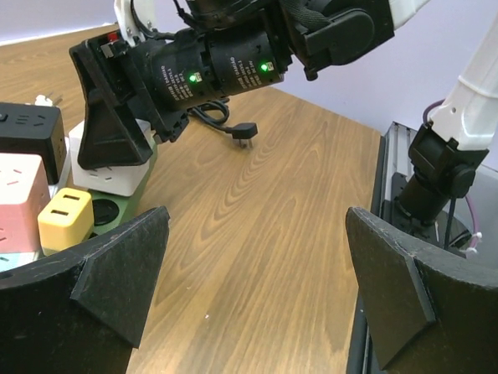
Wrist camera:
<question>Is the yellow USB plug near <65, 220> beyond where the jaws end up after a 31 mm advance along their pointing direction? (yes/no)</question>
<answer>yes</answer>
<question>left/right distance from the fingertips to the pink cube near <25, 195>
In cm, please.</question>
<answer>left: 18.0</answer>
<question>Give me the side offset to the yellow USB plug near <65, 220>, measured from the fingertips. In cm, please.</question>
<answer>left: 15.1</answer>
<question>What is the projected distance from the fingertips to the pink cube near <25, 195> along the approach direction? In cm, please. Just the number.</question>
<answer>6.3</answer>
